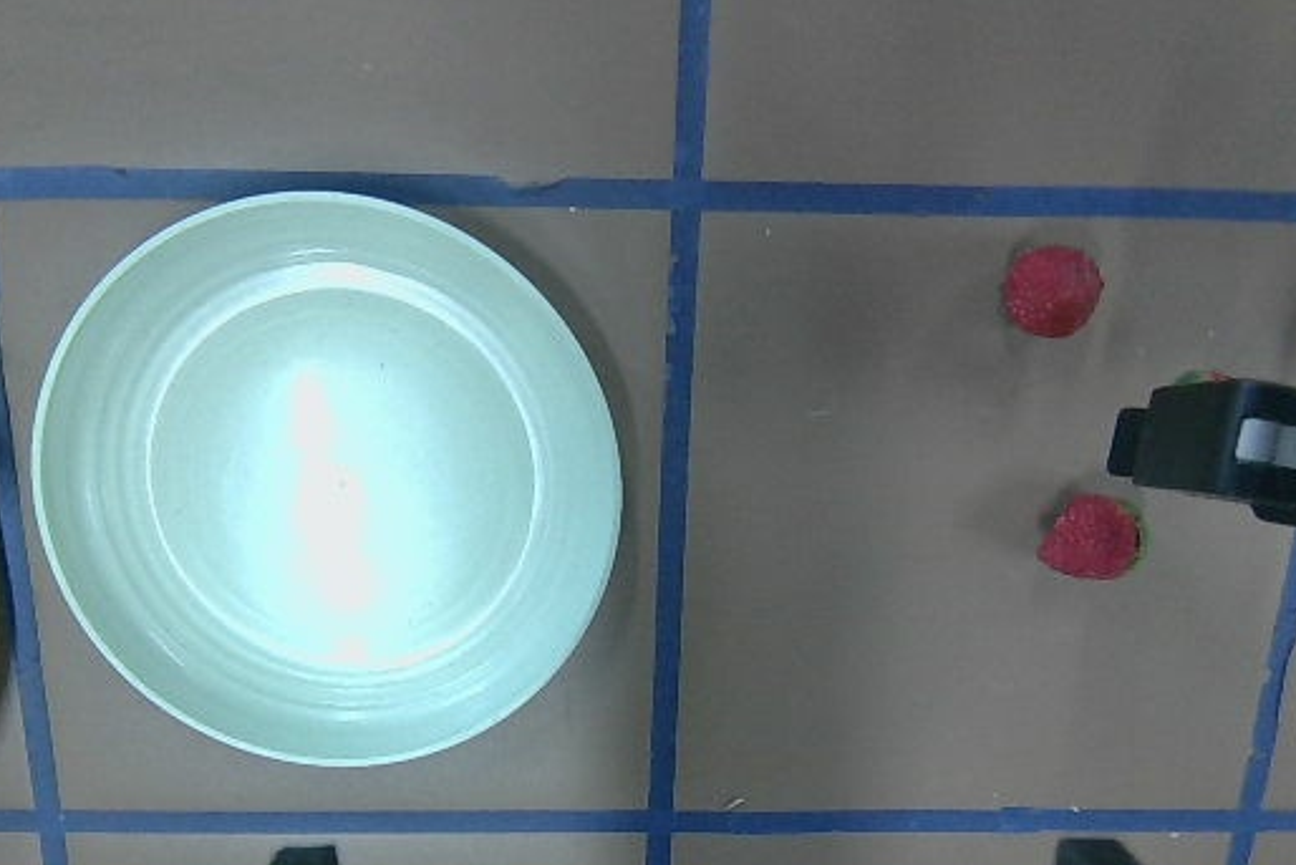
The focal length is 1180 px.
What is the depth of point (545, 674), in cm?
41.8
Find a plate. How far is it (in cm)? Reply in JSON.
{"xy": [329, 498], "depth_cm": 41.5}
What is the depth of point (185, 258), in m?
0.377
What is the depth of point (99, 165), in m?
0.386
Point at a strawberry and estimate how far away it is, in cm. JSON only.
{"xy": [1052, 283], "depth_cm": 38.2}
